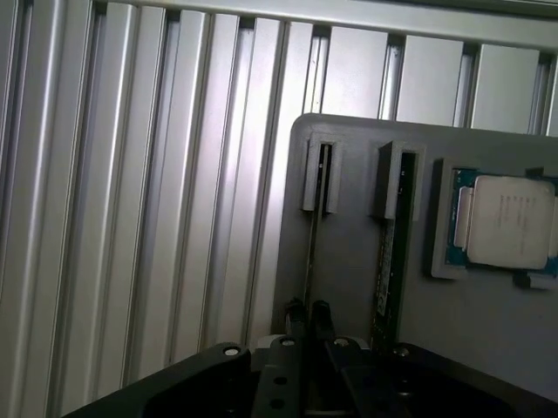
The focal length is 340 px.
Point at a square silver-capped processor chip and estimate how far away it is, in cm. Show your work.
Pixel: (512, 211)
Opposite edges: (505, 266), (516, 178)
Size in the image = √((516 − 505)² + (266 − 178)²) = 89 px
Physical size ≈ 4.1 cm
Distance = focal length × physical size / size in the image = 340 × 4.1 / 89 = 15.7 cm
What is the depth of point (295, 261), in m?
0.176
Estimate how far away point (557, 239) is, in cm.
15.9
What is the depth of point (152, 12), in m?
0.183
